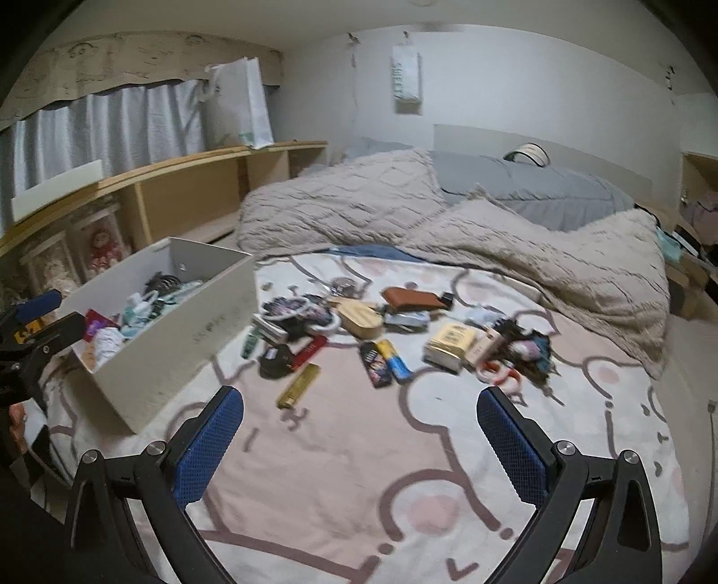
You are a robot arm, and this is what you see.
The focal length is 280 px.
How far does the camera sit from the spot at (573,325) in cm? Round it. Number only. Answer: 40
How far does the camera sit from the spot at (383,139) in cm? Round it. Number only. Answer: 116
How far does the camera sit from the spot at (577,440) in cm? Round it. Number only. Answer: 22
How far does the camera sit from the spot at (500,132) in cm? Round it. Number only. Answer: 92
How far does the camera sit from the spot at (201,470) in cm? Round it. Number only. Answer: 7
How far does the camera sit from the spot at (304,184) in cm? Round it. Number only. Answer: 79
